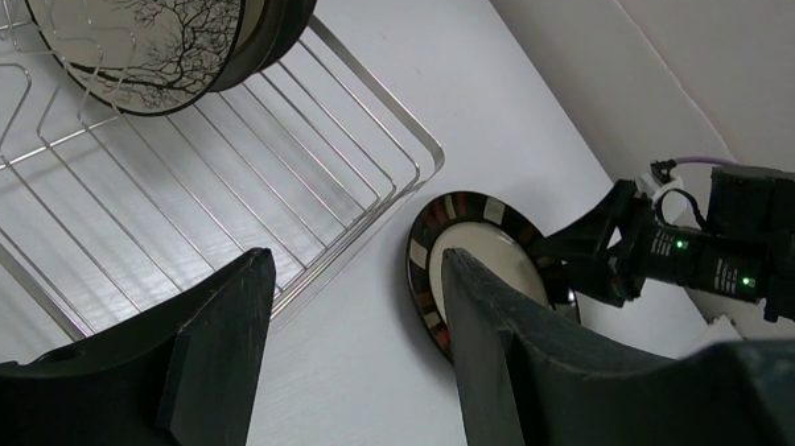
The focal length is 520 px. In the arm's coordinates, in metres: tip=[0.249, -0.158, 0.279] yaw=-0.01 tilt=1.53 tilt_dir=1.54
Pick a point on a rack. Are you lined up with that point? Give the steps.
Rack: pixel (106, 211)
Going straight down, the gripper lands at: (179, 435)
Error right in the image ≈ -0.086 m
Error up in the image ≈ 0.146 m
Image right, in the arm's axes = (cos(yaw), sin(yaw)) = (cos(-0.01), sin(-0.01)) = (1.000, -0.010)
Image up, in the arm's axes = (-sin(yaw), cos(yaw)) = (0.010, 1.000)
Move = error right × image right + error up × image up = -0.086 × (1.000, -0.010) + 0.146 × (0.010, 1.000) = (-0.085, 0.147) m
Target = tip + move = (0.249, -0.158) + (-0.085, 0.147) = (0.164, -0.011) m
Distance to move = √((-0.085)² + 0.147²) = 0.170 m
Lined up (within 0.02 m)? 0.170 ≥ 0.02, so no
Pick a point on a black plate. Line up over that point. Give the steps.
Black plate: pixel (461, 206)
Going straight down, the gripper lands at: (179, 435)
Error right in the image ≈ 0.241 m
Error up in the image ≈ 0.251 m
Image right, in the arm's axes = (cos(yaw), sin(yaw)) = (cos(-0.01), sin(-0.01)) = (1.000, -0.010)
Image up, in the arm's axes = (-sin(yaw), cos(yaw)) = (0.010, 1.000)
Move = error right × image right + error up × image up = 0.241 × (1.000, -0.010) + 0.251 × (0.010, 1.000) = (0.244, 0.249) m
Target = tip + move = (0.249, -0.158) + (0.244, 0.249) = (0.493, 0.091) m
Distance to move = √(0.244² + 0.249²) = 0.349 m
Lined up before moving (within 0.02 m)? 0.349 ≥ 0.02, so no
